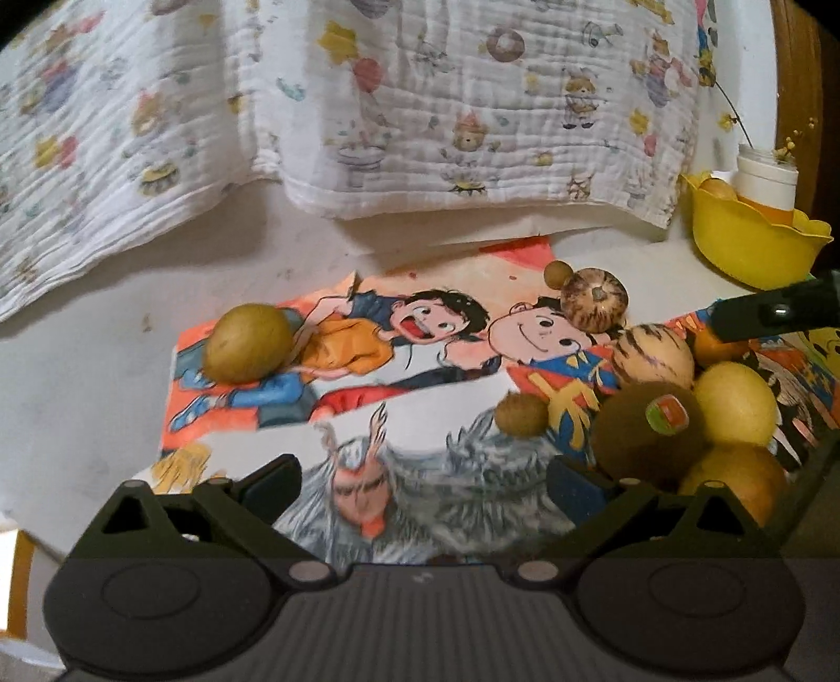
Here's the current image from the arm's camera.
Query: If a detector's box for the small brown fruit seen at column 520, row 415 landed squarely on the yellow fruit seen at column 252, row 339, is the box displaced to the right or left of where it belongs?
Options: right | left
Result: left
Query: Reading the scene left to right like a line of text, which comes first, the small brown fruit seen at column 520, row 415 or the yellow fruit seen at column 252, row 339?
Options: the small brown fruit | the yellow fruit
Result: the yellow fruit
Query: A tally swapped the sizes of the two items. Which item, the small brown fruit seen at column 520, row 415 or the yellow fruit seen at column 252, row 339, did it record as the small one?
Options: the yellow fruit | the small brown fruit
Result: the yellow fruit
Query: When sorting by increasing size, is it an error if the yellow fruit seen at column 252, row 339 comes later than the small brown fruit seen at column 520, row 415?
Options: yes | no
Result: no
